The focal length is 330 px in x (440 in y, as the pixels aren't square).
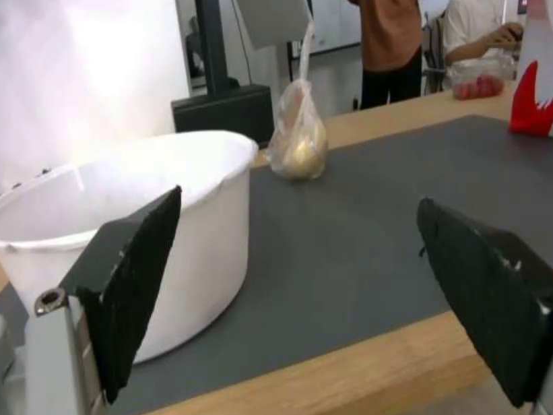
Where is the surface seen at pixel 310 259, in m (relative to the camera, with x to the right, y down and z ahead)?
(0.035, 0.040, 0.332)

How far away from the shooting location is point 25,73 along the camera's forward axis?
26.60 inches

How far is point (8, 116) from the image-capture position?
0.69 m

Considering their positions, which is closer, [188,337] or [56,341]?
[56,341]

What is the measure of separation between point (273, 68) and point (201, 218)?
2.90 m

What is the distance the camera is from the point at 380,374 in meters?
0.22

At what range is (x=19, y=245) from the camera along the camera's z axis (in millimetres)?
193

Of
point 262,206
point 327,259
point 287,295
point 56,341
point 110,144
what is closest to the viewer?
point 56,341

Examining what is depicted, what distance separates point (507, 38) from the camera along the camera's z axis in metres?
1.63

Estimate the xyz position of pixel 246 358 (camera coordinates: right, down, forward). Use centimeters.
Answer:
(-2.3, 8.4, 24.2)

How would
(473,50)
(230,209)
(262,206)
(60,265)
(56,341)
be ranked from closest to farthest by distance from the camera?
(56,341)
(60,265)
(230,209)
(262,206)
(473,50)

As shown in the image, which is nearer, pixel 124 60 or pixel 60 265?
pixel 60 265

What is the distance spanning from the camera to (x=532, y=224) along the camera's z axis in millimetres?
329

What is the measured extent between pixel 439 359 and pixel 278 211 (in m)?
0.25

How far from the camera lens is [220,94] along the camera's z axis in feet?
2.29

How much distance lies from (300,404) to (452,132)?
527 millimetres

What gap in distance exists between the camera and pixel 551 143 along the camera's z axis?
48.9 centimetres

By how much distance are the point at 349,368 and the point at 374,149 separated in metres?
0.41

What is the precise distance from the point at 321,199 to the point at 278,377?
9.67 inches

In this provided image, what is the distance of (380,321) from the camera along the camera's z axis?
0.25m

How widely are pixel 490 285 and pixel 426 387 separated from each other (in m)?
0.15

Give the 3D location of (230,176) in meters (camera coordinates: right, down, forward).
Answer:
(-0.034, -0.017, 0.240)

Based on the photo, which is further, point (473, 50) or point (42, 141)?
point (473, 50)
